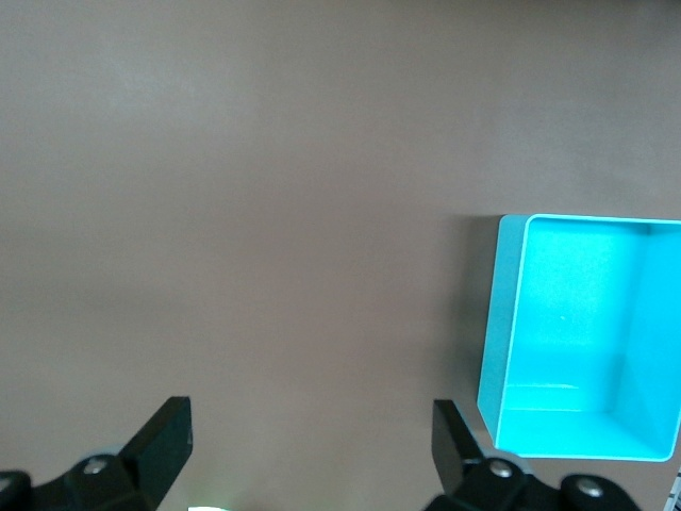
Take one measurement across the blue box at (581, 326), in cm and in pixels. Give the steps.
True size ≈ 32.6 cm
Edges: (577, 457), (585, 216)
Apparent size = √((585 − 577)² + (457 − 216)²) = 241 px
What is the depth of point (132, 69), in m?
0.524
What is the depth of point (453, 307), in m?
0.600
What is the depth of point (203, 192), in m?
0.558
